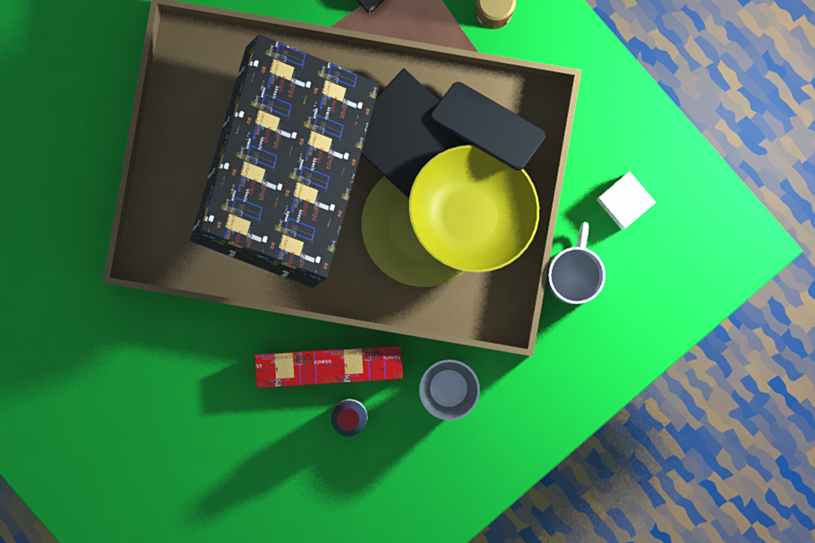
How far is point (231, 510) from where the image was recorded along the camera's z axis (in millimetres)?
4119

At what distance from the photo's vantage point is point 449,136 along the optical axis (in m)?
4.08

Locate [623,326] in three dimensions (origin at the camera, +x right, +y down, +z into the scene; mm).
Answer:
(302, 77, 4124)

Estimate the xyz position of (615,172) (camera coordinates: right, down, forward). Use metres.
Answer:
(0.292, -0.139, 4.127)

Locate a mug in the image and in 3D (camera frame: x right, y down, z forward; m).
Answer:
[576,272], at (0.237, 0.002, 4.121)

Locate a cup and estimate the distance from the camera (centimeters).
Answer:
(449, 389), 411.8 centimeters

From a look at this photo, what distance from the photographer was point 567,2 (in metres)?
4.13

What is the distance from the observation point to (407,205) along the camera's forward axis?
13.514ft

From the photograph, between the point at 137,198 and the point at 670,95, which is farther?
the point at 670,95

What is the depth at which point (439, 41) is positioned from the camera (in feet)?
13.55

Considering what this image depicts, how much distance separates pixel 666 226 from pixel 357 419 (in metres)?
0.52

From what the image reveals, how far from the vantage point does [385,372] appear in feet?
13.39

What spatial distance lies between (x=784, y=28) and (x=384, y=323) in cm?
108.1

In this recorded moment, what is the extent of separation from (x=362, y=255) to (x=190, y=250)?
241 mm

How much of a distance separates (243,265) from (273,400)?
0.635 feet

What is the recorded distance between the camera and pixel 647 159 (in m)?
4.13

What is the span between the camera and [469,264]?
402.9 centimetres
